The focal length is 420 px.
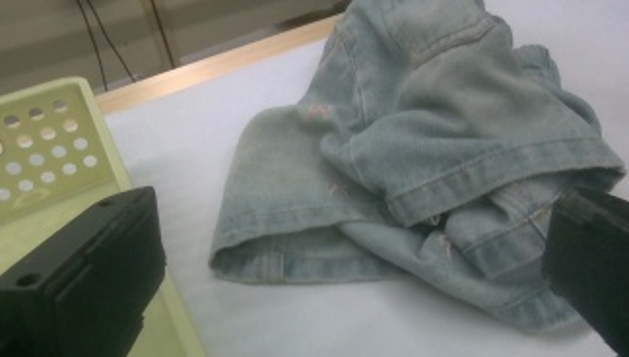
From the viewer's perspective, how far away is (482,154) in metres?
0.217

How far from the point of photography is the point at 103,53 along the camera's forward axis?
4.393ft

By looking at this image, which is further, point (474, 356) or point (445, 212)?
point (445, 212)

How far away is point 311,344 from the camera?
0.211 m

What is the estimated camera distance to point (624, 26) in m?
0.460

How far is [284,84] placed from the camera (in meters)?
0.419

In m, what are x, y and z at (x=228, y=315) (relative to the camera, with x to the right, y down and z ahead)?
(-0.047, 0.074, 0.227)

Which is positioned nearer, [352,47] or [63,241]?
[63,241]

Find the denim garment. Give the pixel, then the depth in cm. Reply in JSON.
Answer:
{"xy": [424, 138], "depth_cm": 24.1}

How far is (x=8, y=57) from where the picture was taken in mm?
1193

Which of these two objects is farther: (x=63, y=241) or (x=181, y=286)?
(x=181, y=286)

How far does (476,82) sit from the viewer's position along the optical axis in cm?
23.2

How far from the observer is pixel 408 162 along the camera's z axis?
0.770 ft

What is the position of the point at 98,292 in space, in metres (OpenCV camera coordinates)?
(-0.035, 0.019, 0.068)

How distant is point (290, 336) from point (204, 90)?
285mm

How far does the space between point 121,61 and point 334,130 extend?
4.326 feet

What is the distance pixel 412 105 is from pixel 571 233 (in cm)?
19.3

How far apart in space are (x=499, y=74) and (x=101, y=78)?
141.9 cm
